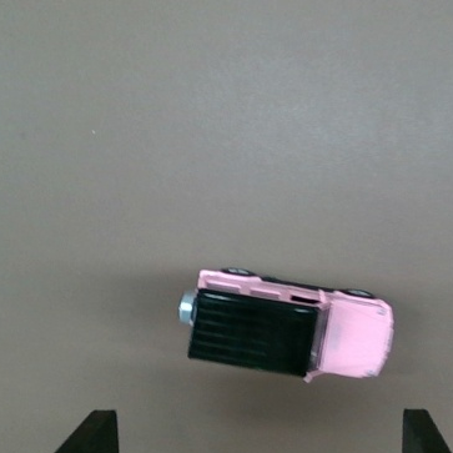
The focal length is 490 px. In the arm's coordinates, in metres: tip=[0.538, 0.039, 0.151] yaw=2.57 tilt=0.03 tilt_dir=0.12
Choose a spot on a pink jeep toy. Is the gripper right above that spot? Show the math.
Pink jeep toy: pixel (253, 322)
Going straight down, the gripper lands at: (278, 323)
Error right in the picture ≈ -0.014 m
Error up in the picture ≈ 0.001 m
Picture right, in the arm's axes = (cos(yaw), sin(yaw)) = (cos(2.57), sin(2.57)) = (-0.841, 0.541)
Picture up, in the arm's axes = (-sin(yaw), cos(yaw)) = (-0.541, -0.841)
Move = error right × picture right + error up × picture up = -0.014 × (-0.841, 0.541) + 0.001 × (-0.541, -0.841) = (0.011, -0.008) m
Goal = tip + move = (0.538, 0.039) + (0.011, -0.008) = (0.549, 0.031) m
Distance to move = √(0.011² + (-0.008)²) = 0.014 m
Lined up (within 0.02 m)? 0.014 < 0.02, so yes
